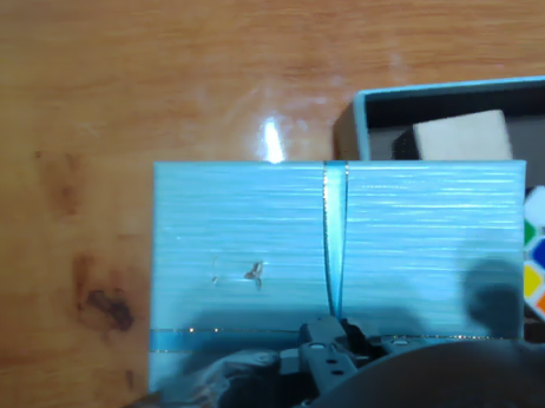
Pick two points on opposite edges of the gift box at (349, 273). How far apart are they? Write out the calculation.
Actual size ≈ 12.1 cm
Edge pixels: (153, 275), (522, 273)
Size in pixels = √((522 - 153)² + (275 - 273)²) = 369 px
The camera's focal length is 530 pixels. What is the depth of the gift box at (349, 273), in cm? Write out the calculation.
Depth = focal length × actual size / size in pixels = 530 × 12.1 / 369 = 17.4 cm
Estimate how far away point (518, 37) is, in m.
0.355
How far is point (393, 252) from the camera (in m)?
0.175
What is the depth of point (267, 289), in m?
0.177
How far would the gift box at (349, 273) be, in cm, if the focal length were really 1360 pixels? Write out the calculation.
Depth = focal length × actual size / size in pixels = 1360 × 12.1 / 369 = 44.6 cm
